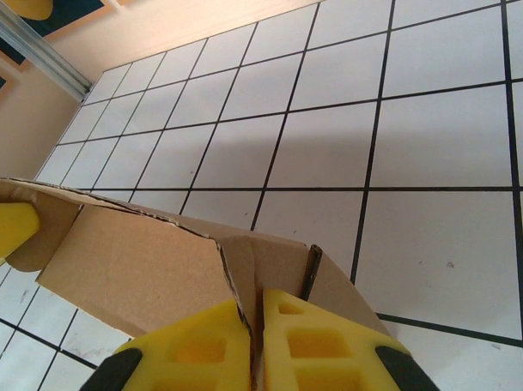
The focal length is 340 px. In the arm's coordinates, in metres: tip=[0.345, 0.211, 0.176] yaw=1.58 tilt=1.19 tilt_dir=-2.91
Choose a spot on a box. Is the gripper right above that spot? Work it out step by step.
Box: at (137, 263)
Going straight down, the gripper lands at: (383, 390)
Gap right in the picture ≈ -0.071 m
Gap up in the picture ≈ 0.039 m
Picture right, in the arm's axes = (cos(yaw), sin(yaw)) = (cos(1.58), sin(1.58)) = (-0.009, 1.000)
Picture up, in the arm's axes = (-sin(yaw), cos(yaw)) = (-1.000, -0.009)
Move = gap right × picture right + gap up × picture up = -0.071 × (-0.009, 1.000) + 0.039 × (-1.000, -0.009) = (-0.038, -0.071) m
Target = tip + move = (0.345, 0.211) + (-0.038, -0.071) = (0.307, 0.140) m
Length of the move = √((-0.038)² + (-0.071)²) = 0.081 m
Lined up (within 0.02 m)? 0.081 ≥ 0.02, so no
